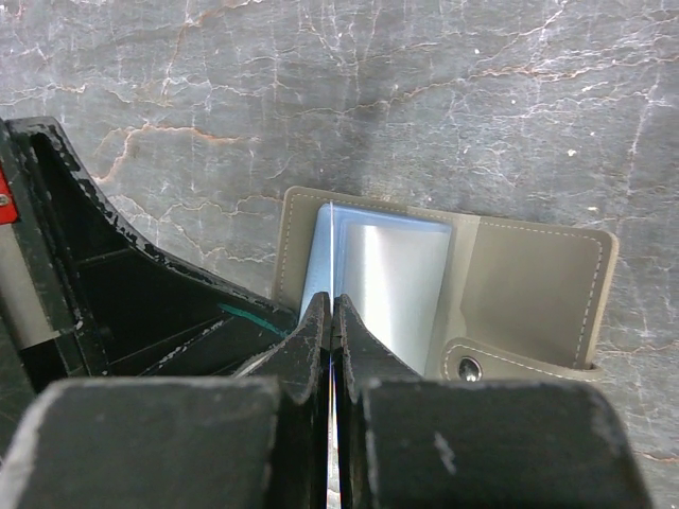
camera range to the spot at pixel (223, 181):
9 inches
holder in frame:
Yes
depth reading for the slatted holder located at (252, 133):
No slatted holder in this image
